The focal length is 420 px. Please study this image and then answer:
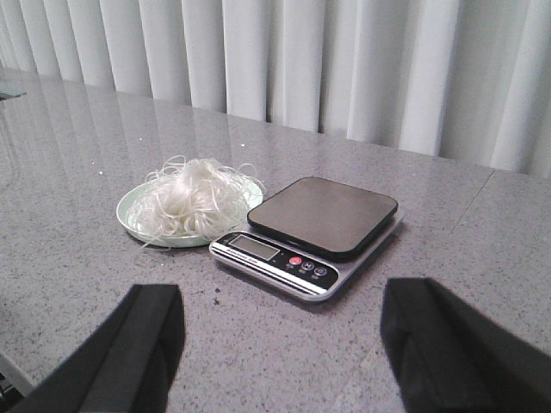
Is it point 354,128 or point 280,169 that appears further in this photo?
point 354,128

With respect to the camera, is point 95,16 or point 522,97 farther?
point 95,16

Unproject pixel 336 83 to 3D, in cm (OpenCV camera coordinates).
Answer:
(12.2, -21.7, 81.9)

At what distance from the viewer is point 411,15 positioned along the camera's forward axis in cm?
70.2

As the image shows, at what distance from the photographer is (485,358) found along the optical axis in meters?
0.077

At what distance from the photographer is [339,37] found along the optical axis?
784 mm

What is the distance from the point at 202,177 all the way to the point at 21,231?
0.795 ft

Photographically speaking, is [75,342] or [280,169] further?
[280,169]

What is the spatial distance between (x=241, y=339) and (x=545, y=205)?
45.7 centimetres

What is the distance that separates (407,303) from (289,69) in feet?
2.587

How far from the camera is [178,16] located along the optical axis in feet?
3.305

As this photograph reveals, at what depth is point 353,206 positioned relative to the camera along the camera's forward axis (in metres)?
0.499

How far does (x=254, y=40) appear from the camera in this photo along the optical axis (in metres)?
0.870

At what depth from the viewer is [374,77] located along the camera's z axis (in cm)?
75.6

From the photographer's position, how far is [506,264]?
1.491ft

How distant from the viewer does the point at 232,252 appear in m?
0.443

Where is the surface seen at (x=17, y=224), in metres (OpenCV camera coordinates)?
(-0.328, 0.035, 0.549)

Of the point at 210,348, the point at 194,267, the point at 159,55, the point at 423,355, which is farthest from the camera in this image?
the point at 159,55

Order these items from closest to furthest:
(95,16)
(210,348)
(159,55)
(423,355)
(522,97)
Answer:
(423,355)
(210,348)
(522,97)
(159,55)
(95,16)

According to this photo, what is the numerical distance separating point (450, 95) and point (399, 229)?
306mm

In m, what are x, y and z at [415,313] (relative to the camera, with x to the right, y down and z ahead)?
(0.032, 0.026, 0.094)

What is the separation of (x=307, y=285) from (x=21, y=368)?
24.5cm

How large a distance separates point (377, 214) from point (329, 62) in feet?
1.425
